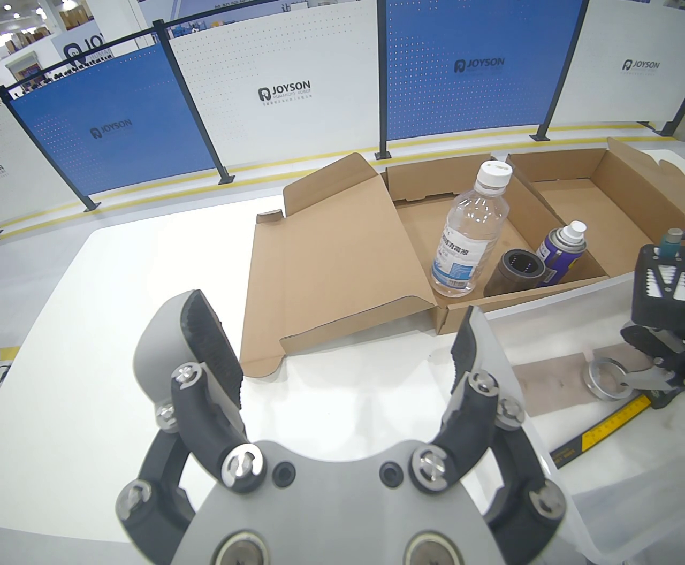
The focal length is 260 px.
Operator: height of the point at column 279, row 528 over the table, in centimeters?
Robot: 25.7
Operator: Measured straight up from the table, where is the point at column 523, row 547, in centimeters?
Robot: 24.3
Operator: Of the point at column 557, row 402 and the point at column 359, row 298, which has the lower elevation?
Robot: point at column 557, row 402
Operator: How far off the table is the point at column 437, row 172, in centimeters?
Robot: 5.3
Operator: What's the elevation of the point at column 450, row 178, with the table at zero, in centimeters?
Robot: 4.1
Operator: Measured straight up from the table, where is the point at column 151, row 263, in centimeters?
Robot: 0.0
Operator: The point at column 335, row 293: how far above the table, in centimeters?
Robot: 3.5
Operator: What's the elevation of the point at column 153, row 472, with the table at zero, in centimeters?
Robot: 24.5
